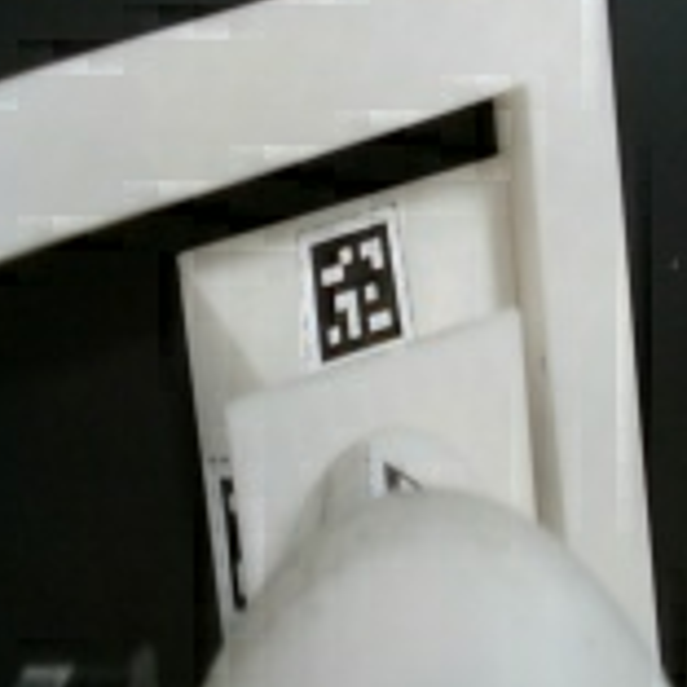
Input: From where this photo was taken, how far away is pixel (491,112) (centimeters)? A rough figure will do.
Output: approx. 18 cm
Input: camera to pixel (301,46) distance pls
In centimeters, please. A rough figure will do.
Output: approx. 15 cm
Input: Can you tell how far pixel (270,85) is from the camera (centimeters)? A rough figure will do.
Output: approx. 15 cm
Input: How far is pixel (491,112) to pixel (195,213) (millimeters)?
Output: approx. 79 mm
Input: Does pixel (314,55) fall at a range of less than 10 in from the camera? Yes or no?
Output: yes
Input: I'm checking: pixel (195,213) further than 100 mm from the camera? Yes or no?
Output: yes
